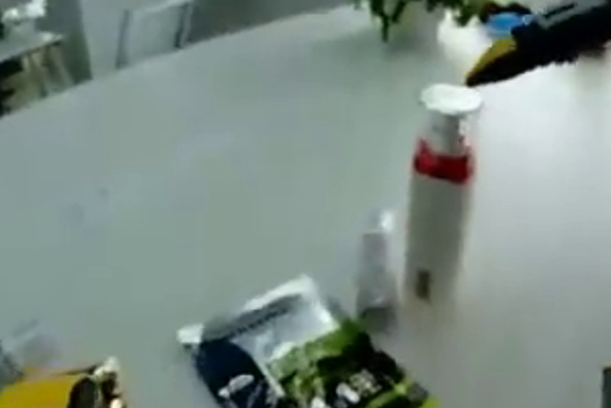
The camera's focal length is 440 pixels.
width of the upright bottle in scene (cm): 4
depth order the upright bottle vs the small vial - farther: small vial
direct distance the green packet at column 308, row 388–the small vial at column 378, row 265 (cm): 11
